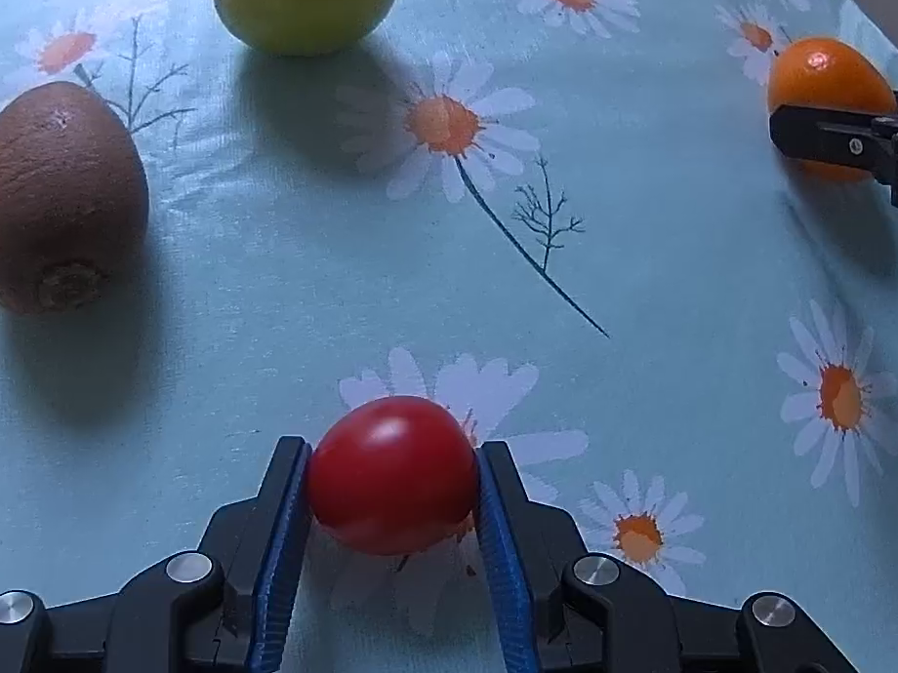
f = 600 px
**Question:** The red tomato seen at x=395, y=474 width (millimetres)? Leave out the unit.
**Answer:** 32

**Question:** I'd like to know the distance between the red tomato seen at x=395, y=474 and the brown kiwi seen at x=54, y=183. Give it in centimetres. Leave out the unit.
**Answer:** 9.4

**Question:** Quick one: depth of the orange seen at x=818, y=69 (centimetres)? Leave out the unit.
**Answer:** 16.5

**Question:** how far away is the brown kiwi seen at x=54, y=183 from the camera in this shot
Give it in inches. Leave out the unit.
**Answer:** 4.5

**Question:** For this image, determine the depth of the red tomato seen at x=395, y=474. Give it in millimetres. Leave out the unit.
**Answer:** 104

